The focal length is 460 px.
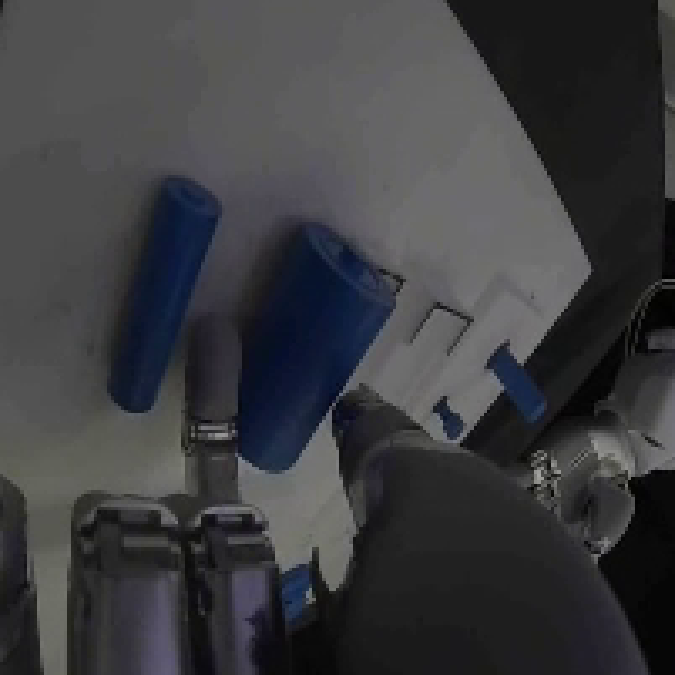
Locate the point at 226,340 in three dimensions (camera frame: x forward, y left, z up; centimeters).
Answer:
(12.1, 3.0, 0.0)

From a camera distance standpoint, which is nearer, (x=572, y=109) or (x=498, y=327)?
(x=572, y=109)

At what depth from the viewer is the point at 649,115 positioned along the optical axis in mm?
249

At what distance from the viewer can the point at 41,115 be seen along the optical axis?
0.229 ft

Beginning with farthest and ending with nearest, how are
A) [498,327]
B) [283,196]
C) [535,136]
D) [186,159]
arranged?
1. [498,327]
2. [535,136]
3. [283,196]
4. [186,159]

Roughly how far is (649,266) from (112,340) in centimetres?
60.3

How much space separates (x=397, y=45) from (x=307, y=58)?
0.092ft

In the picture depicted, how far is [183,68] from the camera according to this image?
0.275 feet

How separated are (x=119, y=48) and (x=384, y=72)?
0.224ft

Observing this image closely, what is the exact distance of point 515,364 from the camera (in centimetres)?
27.5

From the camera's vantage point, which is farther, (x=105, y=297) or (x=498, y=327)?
(x=498, y=327)

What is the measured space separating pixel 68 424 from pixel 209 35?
0.089 meters

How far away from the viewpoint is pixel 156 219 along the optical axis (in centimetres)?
9.2

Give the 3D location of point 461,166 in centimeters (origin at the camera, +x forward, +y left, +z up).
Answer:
(16.1, -4.5, 5.1)

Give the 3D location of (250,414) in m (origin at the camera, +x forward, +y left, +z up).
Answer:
(0.133, 0.026, -0.018)

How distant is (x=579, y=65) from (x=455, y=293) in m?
0.101

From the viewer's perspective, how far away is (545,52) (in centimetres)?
15.4

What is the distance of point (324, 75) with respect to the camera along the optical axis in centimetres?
10.6

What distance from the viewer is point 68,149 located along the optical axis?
0.252 feet

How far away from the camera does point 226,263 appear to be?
12.1 centimetres

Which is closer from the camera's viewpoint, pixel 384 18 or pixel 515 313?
pixel 384 18

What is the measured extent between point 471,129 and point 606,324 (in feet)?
1.531

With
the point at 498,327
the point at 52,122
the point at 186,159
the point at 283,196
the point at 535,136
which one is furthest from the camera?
the point at 498,327
